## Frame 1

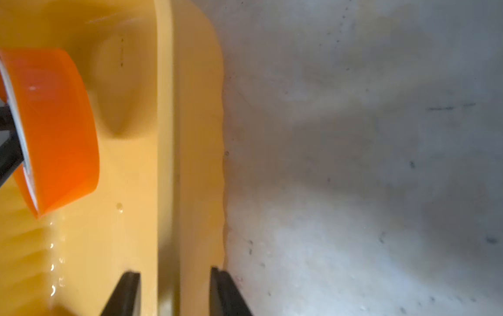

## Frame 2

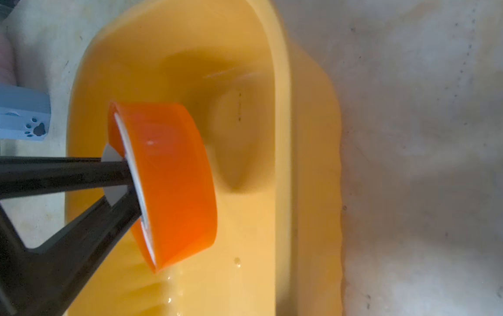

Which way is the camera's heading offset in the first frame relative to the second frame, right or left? Right.
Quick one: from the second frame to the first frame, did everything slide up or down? Up.
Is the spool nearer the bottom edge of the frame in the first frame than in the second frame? No.
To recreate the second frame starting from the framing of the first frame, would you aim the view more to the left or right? Left.
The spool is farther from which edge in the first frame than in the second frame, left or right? Right.
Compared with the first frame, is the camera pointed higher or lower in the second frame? Higher.
